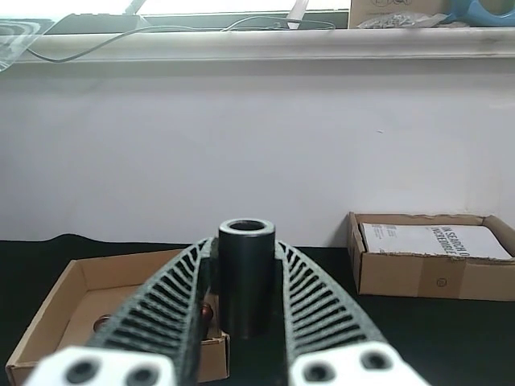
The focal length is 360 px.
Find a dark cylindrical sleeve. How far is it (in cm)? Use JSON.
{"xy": [245, 277], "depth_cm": 12.0}
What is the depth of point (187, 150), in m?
0.466
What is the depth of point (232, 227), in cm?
13.2
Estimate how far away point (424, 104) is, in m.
0.422
